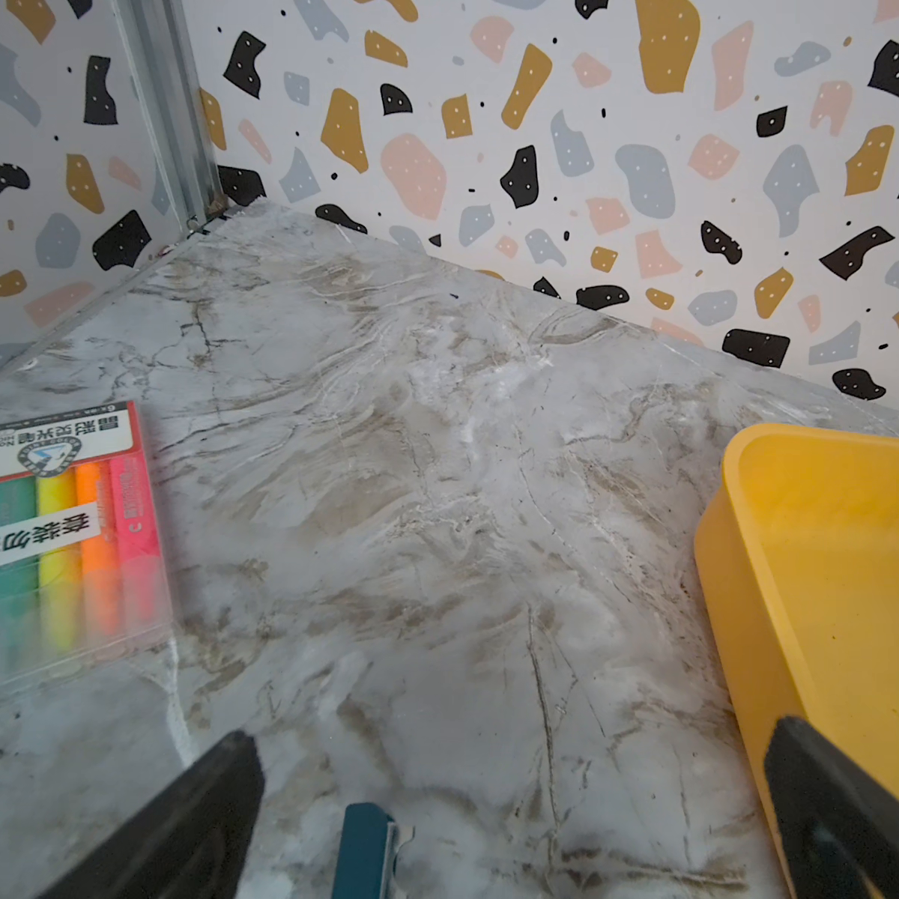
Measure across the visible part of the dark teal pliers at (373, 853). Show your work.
Physical size ≈ 1.9 cm
Opposite edges: (339, 849), (396, 857)
Apparent size = √((396 - 339)² + (857 - 849)²) = 58 px
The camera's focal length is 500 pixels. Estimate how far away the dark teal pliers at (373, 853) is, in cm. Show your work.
Distance = focal length × physical size / apparent size = 500 × 1.9 / 58 = 16.4 cm
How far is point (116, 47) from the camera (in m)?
0.362
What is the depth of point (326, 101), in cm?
39.3
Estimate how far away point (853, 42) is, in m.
0.307
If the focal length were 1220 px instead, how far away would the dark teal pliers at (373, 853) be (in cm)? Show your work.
Distance = focal length × physical size / apparent size = 1220 × 1.9 / 58 = 40.0 cm
